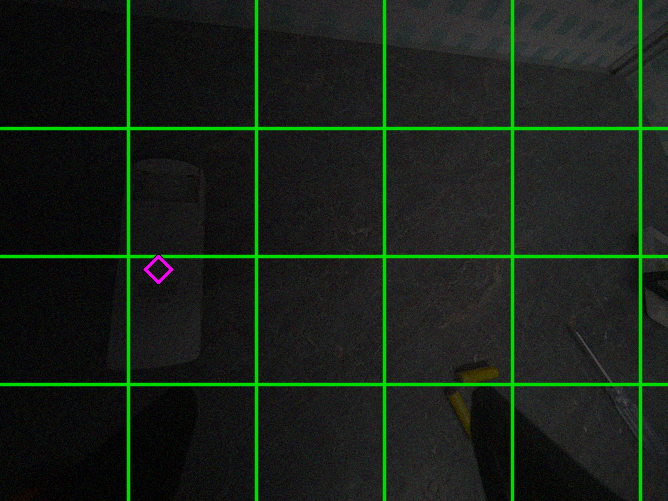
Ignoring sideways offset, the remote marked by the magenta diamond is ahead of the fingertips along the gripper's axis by 113 mm.
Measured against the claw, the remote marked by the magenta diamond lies left.
